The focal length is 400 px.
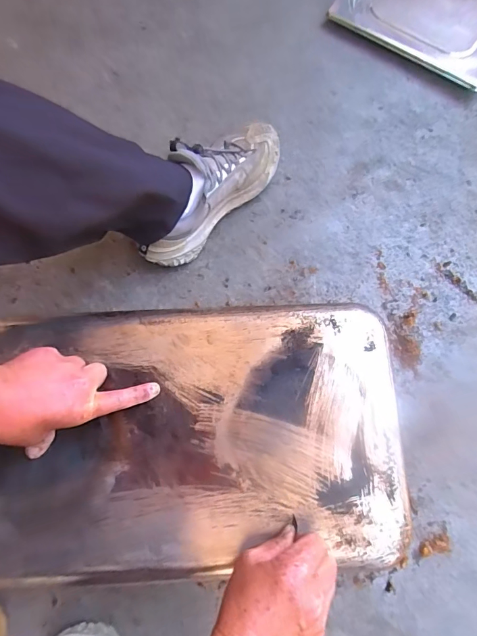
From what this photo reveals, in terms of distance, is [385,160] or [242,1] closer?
[385,160]

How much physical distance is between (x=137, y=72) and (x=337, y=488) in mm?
967

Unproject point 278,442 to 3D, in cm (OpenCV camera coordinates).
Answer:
(4.6, 13.5, 43.9)

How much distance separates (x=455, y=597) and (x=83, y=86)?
3.870ft

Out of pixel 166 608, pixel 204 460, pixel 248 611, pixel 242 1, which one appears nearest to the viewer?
pixel 248 611

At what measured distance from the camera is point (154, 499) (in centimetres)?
43.9

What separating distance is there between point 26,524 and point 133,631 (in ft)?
0.785

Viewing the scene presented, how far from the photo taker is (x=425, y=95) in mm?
703

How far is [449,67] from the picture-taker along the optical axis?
68.8 centimetres

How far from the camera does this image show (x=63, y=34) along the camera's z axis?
42.04 inches

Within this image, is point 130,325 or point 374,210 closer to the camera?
point 130,325

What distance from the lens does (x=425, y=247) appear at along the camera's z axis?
638 mm

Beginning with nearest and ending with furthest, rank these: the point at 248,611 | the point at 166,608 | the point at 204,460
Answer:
the point at 248,611 → the point at 204,460 → the point at 166,608

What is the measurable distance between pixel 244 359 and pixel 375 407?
15.6cm

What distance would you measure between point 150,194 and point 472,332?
0.524 meters

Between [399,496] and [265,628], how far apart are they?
18.0cm

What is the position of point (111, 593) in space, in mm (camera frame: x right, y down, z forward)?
(-166, 366, 565)

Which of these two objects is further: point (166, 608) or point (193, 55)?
point (193, 55)

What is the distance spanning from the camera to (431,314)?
612mm

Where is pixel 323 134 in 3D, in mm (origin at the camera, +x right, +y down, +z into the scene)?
(161, -344, 715)

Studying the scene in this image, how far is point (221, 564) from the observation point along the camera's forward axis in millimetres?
421

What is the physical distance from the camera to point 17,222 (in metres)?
0.393

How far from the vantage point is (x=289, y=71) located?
0.782m
